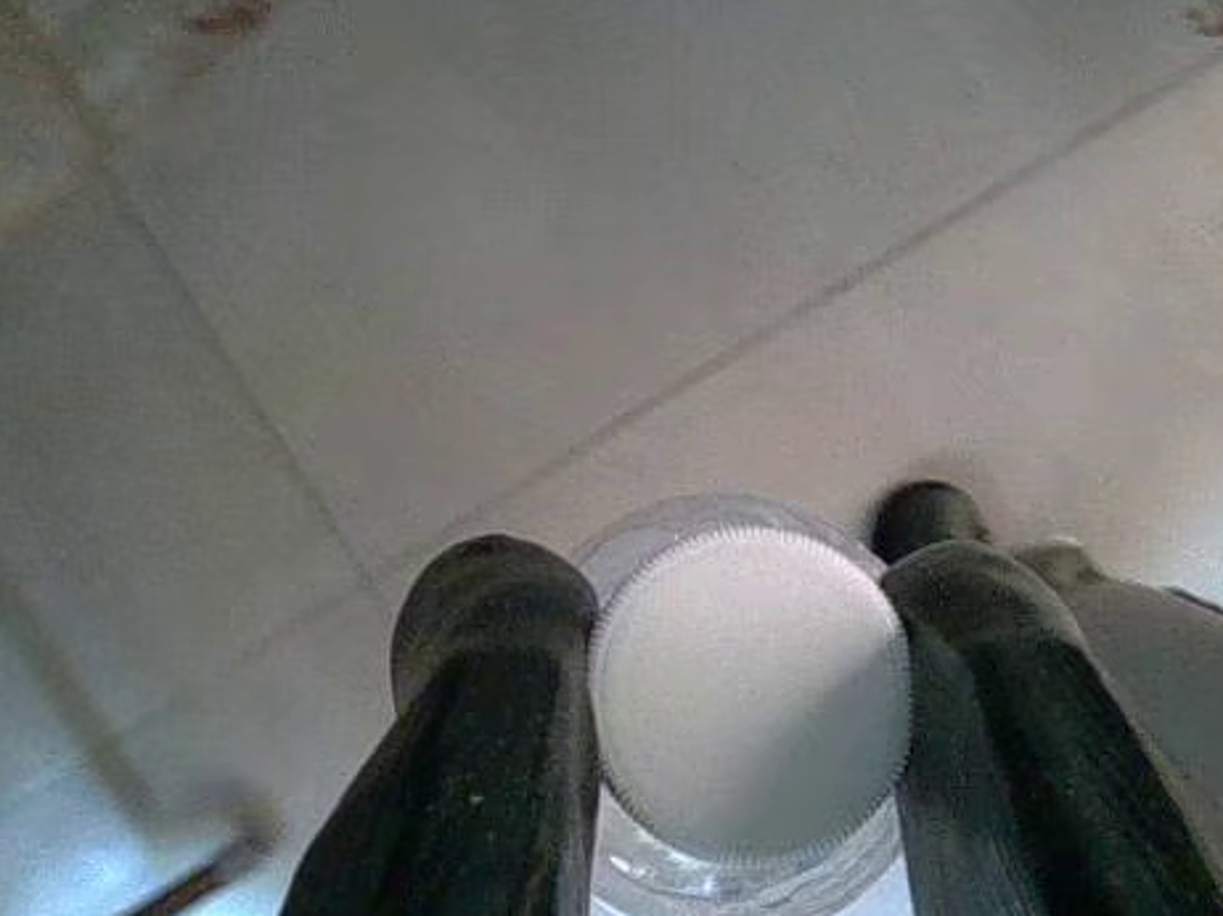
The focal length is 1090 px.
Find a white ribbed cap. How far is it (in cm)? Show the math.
Pixel: (750, 655)
Edge pixels: (750, 528), (750, 859)
Apparent span = 859 - 528 = 331 px
Actual span ~ 2.6 cm
Depth = focal length * actual span / apparent span = 1090 * 2.6 / 331 = 8.6 cm
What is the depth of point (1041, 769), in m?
0.066
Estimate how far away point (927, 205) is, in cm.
61.3
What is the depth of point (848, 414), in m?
0.641
